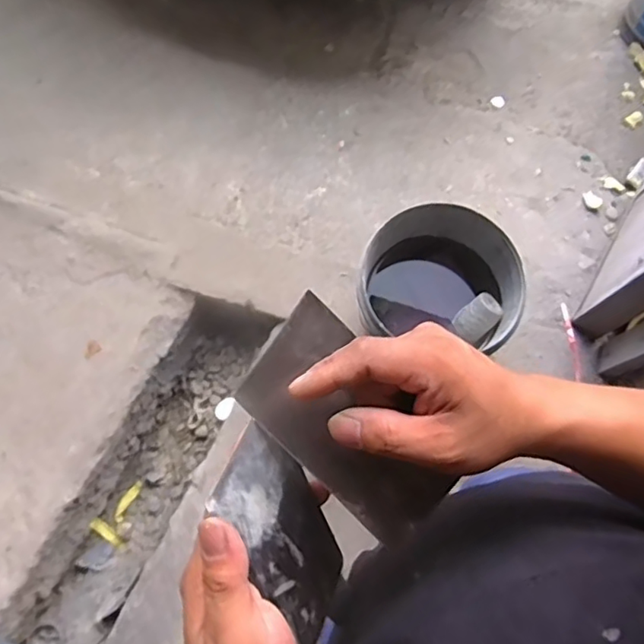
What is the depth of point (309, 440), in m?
0.322
